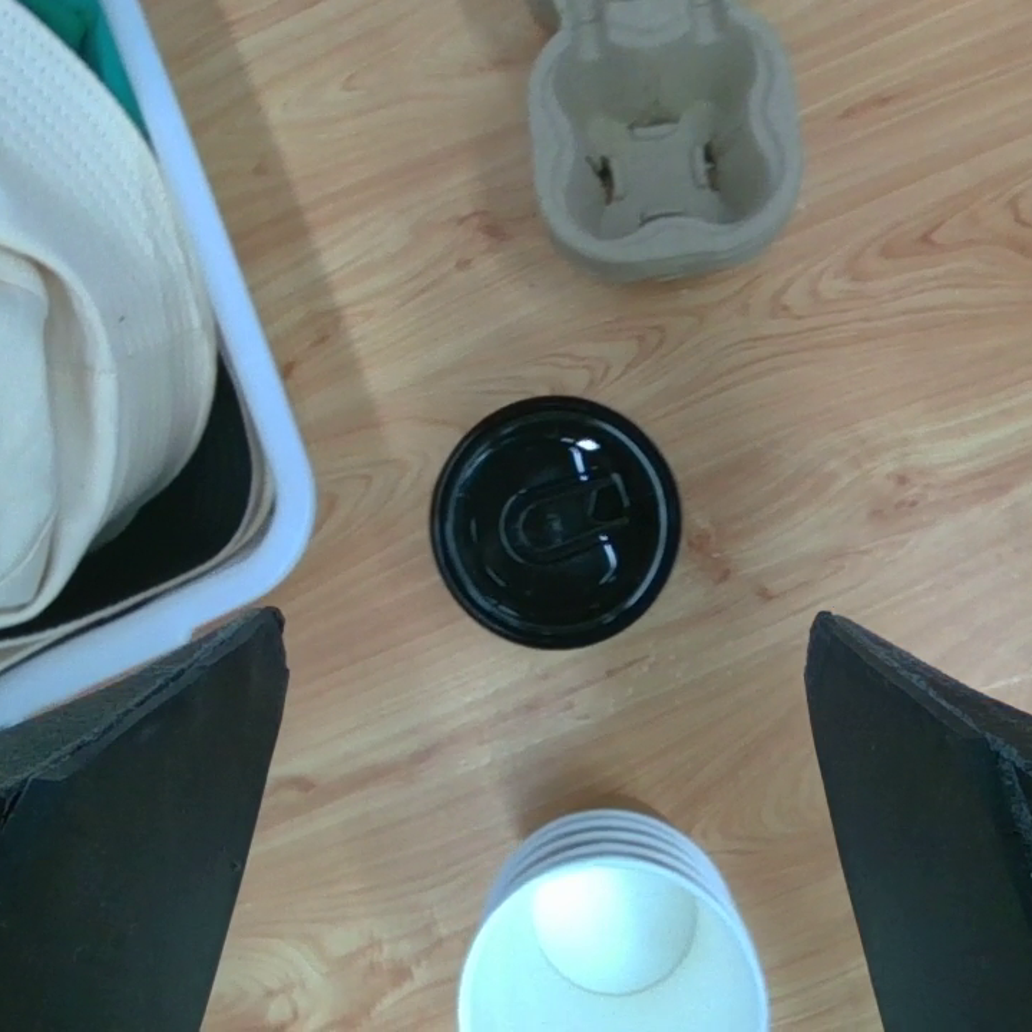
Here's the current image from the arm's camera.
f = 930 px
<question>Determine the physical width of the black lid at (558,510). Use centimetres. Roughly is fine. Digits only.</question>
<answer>9</answer>
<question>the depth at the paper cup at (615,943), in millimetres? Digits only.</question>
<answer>350</answer>
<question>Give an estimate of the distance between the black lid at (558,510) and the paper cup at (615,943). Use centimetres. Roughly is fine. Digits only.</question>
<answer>16</answer>
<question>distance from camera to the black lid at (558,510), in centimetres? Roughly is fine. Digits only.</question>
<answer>34</answer>
